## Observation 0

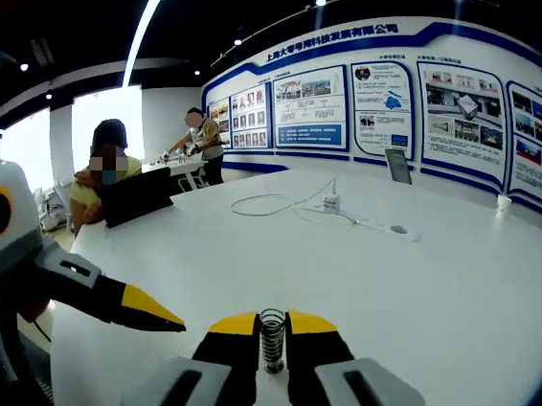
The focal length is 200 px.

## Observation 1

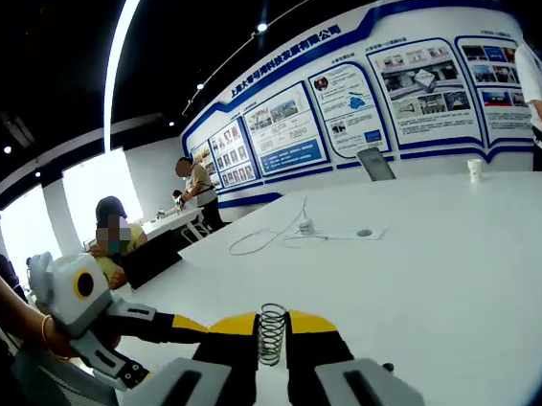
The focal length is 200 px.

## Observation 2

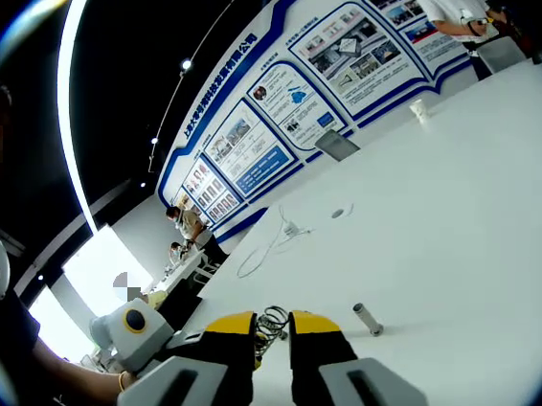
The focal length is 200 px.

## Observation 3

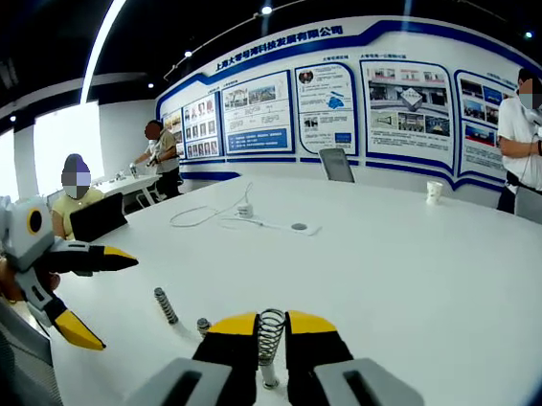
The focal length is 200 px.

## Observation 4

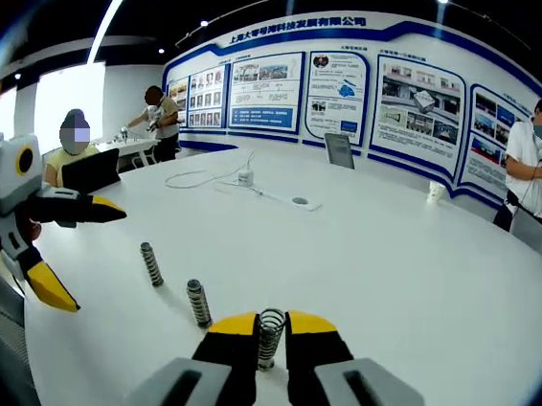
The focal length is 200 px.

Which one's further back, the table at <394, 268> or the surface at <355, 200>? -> surface at <355, 200>
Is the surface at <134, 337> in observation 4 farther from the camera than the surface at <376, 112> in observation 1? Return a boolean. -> False
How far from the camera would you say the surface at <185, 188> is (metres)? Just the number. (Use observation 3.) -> 4.100
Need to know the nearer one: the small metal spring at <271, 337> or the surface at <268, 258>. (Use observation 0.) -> small metal spring at <271, 337>
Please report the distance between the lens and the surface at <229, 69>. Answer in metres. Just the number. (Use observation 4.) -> 2.535
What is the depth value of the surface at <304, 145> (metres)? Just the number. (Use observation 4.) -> 2.293
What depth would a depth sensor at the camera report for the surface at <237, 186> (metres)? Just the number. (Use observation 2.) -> 3.184
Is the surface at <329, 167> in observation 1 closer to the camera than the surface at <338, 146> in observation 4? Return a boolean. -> False
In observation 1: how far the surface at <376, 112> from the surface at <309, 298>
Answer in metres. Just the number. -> 2.055
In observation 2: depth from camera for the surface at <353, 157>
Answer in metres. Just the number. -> 0.925
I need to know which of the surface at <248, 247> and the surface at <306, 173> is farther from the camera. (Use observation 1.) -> surface at <306, 173>
